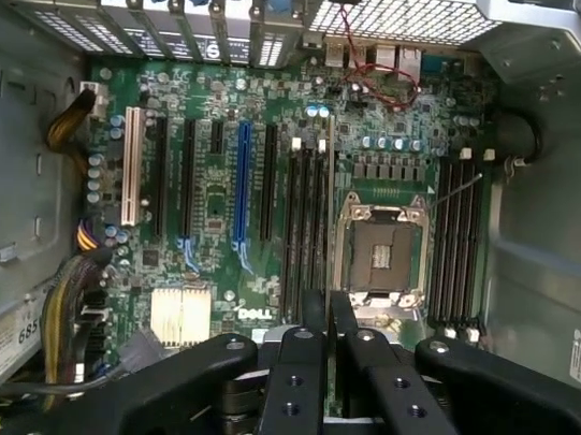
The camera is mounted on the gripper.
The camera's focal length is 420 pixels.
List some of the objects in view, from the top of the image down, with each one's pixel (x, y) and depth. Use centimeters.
- red wire: [360, 69], 32.9 cm
- black yellow cable bundle: [60, 132], 25.3 cm
- green motherboard: [219, 194], 33.2 cm
- black yellow cable bundle: [86, 241], 29.0 cm
- black yellow cable bundle: [81, 273], 24.8 cm

